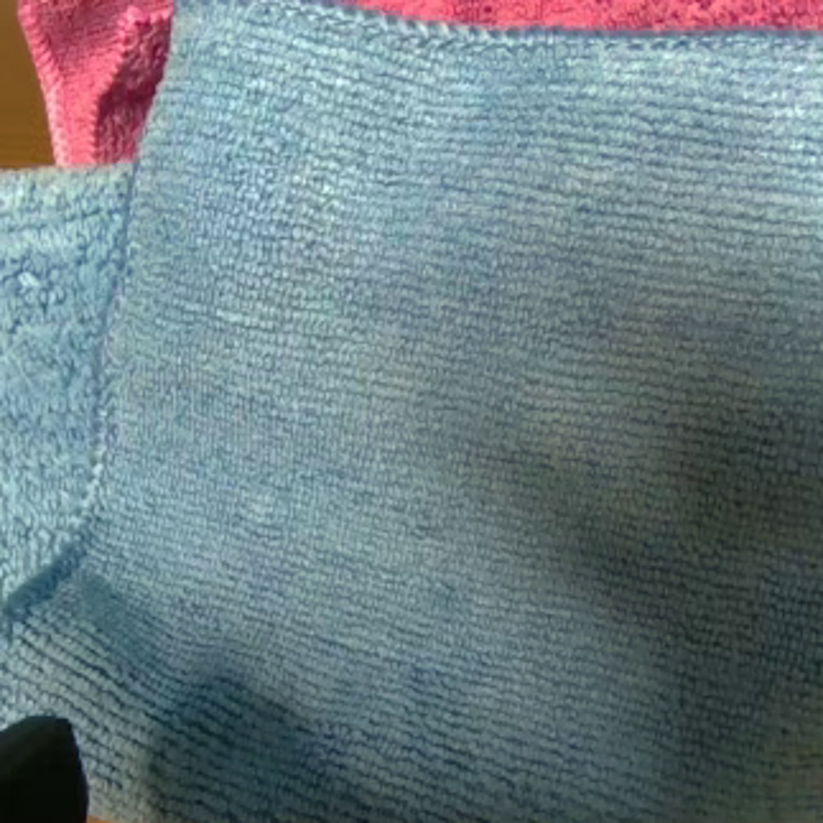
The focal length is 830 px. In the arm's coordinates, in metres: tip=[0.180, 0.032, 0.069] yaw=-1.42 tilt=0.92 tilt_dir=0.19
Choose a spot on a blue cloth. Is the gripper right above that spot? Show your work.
Blue cloth: pixel (470, 386)
Going straight down, the gripper lands at: (446, 781)
Offset right in the image: about 0.004 m
Offset up in the image: about 0.053 m
Image right, in the arm's axes = (cos(yaw), sin(yaw)) = (cos(-1.42), sin(-1.42)) = (0.150, -0.989)
Image up, in the arm's axes = (-sin(yaw), cos(yaw)) = (0.989, 0.150)
Move = offset right * image right + offset up * image up = 0.004 * (0.150, -0.989) + 0.053 * (0.989, 0.150) = (0.053, 0.004) m
Target = tip + move = (0.180, 0.032) + (0.053, 0.004) = (0.233, 0.036) m
Length of the move = sqrt(0.053^2 + 0.004^2) = 0.053 m
Lined up (within 0.02 m)? 0.053 >= 0.02, so no
